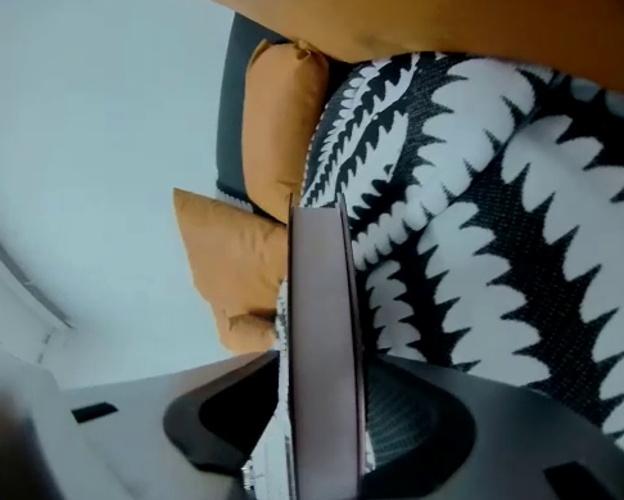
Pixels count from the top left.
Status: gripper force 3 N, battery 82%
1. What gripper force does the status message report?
The gripper force is 3 N.
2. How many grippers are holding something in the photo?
There is one gripper holding something.
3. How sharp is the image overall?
Somewhat soft and blurry
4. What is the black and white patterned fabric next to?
It is next to the orange cushions.
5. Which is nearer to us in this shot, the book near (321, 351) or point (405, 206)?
The book near (321, 351).
